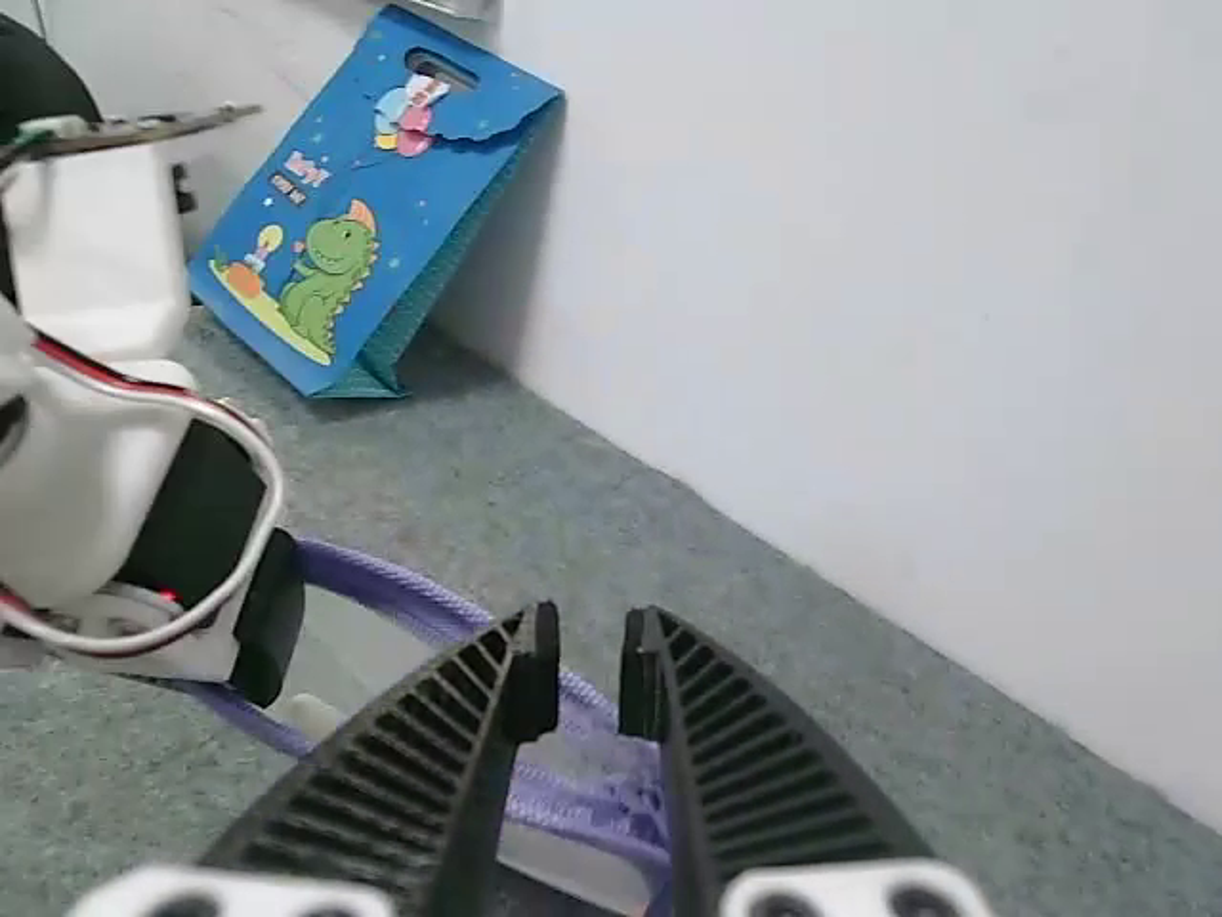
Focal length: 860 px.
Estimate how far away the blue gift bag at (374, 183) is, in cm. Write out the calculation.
Real span ≈ 27.1 cm
Edge pixels: (276, 367), (453, 35)
Span in the image = sqrt((453 - 276)^2 + (367 - 35)^2) = 376 px
Distance = focal length * real span / span in the image = 860 * 27.1 / 376 = 62.0 cm
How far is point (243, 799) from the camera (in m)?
0.33
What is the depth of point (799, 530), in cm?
55.9
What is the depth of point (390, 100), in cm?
63.2
